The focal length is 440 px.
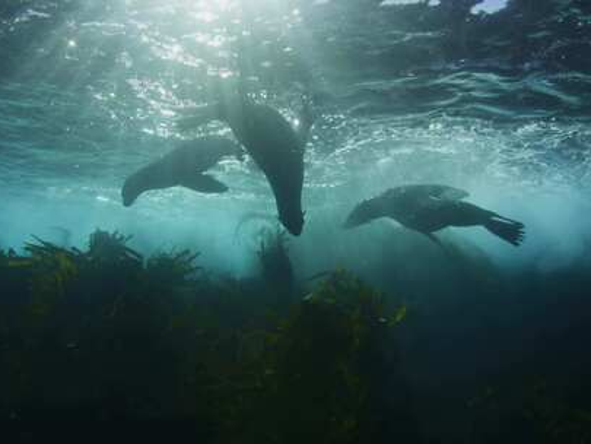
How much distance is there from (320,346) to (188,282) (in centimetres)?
307

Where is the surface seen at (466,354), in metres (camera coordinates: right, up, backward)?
(4.41, -3.47, -12.29)

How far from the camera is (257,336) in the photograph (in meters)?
5.93

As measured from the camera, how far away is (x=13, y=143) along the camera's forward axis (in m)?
18.0

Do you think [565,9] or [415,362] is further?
[415,362]

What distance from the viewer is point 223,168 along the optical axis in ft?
68.8

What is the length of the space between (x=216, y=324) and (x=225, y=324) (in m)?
2.29

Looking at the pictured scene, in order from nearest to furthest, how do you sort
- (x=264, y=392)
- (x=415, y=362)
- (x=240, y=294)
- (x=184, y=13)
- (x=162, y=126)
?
(x=264, y=392) → (x=184, y=13) → (x=240, y=294) → (x=415, y=362) → (x=162, y=126)

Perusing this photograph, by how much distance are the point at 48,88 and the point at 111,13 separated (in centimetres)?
513

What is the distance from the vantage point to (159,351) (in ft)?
16.7

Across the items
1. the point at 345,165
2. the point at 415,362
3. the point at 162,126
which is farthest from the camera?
the point at 345,165

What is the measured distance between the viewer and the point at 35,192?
32.4 metres

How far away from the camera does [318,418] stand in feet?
15.2

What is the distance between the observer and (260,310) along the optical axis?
9.22 meters

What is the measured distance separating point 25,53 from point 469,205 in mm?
9951

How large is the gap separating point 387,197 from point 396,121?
771 centimetres

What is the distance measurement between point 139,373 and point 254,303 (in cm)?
503

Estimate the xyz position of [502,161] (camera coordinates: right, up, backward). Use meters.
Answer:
(9.31, 2.75, -21.55)

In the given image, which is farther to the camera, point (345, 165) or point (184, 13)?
point (345, 165)

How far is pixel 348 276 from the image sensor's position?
8.39 metres

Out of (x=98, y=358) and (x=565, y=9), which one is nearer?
(x=98, y=358)

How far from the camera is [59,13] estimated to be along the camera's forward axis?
26.1ft

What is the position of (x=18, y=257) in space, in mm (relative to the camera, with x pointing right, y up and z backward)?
(-4433, -576, -6629)
